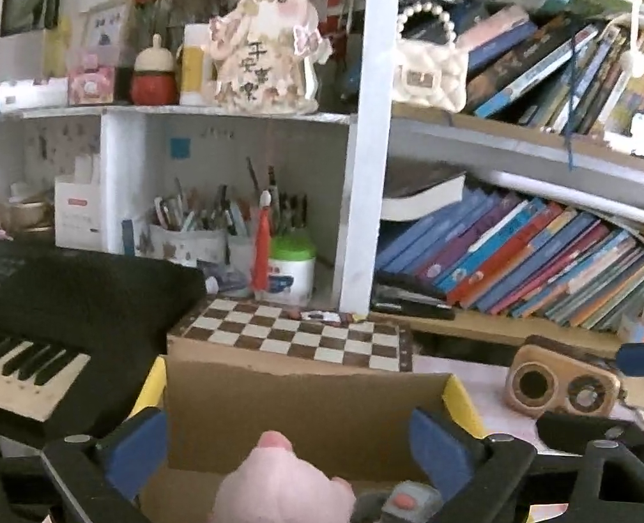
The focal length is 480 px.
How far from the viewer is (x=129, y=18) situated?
757 mm

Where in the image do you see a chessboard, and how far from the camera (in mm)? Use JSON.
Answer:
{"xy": [296, 334], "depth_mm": 566}

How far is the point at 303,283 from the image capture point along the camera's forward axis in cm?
71.9

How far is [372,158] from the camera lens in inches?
23.05

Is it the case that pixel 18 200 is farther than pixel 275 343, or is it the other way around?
pixel 18 200

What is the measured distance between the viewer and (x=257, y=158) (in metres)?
0.89

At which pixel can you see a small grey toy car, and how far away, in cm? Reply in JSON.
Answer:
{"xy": [407, 503], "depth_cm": 28.4}

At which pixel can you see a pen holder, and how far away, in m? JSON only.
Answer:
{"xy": [193, 235], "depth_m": 0.782}

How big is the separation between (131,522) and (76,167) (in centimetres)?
90.2

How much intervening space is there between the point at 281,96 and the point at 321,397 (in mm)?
376

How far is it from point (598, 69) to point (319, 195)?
53.4 centimetres

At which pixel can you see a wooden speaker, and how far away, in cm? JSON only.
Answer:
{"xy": [561, 388], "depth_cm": 48.1}

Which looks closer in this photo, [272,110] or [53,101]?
[272,110]

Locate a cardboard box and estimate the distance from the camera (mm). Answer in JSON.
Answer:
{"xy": [289, 420], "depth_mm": 365}

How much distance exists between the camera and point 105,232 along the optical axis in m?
0.73

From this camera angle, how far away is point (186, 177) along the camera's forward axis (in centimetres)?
91.3

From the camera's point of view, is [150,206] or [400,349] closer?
[400,349]

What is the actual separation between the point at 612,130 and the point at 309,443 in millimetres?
614

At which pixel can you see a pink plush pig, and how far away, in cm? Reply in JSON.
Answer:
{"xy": [283, 503], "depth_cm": 25.1}

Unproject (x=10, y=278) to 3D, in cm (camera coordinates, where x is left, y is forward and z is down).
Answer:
(47.1, 61.5, 1.7)

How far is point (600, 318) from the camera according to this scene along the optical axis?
2.251 ft

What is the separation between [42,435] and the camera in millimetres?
393

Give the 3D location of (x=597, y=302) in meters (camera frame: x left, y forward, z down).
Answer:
(-0.448, 0.682, 0.058)
